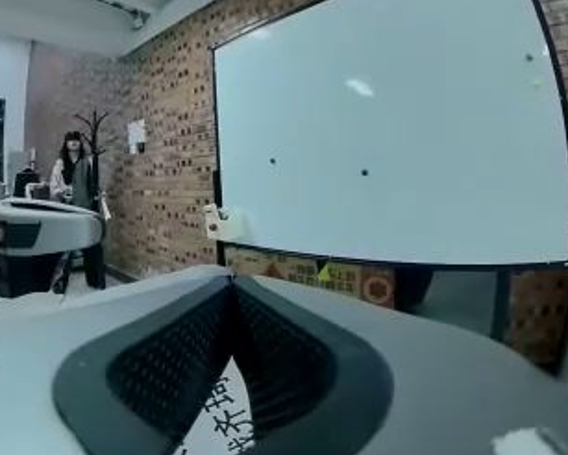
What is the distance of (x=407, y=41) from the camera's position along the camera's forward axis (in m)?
0.623

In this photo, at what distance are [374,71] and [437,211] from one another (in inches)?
16.35

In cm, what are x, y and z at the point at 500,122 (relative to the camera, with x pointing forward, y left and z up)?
(57.4, -53.5, 21.3)

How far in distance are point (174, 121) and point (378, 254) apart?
163.6cm

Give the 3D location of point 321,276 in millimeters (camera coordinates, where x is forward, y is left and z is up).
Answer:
(1126, -143, -191)

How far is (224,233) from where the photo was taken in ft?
3.315

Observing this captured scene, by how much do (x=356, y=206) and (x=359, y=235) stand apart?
0.087 meters

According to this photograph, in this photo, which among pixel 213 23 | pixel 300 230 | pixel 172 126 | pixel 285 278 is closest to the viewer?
pixel 300 230

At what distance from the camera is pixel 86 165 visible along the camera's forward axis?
163.1 centimetres

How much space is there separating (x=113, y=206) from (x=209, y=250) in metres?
1.228

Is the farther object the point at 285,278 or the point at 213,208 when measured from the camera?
the point at 285,278

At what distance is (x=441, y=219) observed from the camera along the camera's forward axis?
2.314 ft

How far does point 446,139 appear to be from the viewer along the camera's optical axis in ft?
2.132

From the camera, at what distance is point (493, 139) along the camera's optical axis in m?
0.594

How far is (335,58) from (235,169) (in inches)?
20.90

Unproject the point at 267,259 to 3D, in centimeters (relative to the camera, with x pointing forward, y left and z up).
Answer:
(123.5, 7.0, -14.0)

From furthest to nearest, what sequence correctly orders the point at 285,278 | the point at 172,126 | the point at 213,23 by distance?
1. the point at 172,126
2. the point at 213,23
3. the point at 285,278

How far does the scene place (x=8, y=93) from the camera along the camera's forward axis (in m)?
2.960

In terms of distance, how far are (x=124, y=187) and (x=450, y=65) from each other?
2413mm

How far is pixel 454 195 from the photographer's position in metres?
0.674

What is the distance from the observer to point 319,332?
0.084 meters

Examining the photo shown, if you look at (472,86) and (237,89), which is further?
(237,89)

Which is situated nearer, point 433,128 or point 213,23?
point 433,128
